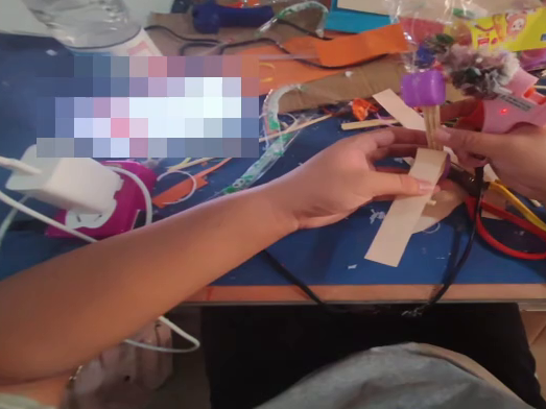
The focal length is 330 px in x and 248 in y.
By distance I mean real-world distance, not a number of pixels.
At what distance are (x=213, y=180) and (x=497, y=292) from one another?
30.8 centimetres

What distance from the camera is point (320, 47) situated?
397 millimetres

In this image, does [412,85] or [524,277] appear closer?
[412,85]

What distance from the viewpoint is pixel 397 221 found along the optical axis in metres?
0.240

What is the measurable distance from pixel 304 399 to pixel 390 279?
18.4 centimetres

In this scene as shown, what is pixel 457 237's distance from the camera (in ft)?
0.915

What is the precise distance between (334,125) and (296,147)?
56 millimetres

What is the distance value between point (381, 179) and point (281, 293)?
15.9 centimetres

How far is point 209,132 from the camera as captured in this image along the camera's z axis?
15.39 inches

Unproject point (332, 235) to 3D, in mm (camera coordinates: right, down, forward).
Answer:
(55, 38, 304)

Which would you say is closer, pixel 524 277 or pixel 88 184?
pixel 524 277

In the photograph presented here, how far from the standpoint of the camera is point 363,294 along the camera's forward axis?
0.918 ft

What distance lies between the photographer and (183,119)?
0.382m

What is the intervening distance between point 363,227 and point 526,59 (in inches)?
13.71

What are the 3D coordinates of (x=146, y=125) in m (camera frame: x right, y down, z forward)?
(-0.117, -0.103, 0.367)

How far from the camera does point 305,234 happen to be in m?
0.311

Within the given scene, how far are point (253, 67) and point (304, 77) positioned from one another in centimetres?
6.1

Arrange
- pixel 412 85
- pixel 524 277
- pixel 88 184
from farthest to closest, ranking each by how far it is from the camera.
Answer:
1. pixel 88 184
2. pixel 524 277
3. pixel 412 85

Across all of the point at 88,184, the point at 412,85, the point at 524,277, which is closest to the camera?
the point at 412,85

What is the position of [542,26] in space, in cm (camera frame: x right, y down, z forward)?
(30.2, -27.3, 30.5)

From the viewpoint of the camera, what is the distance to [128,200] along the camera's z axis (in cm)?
34.5

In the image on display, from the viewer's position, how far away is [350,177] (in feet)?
0.733
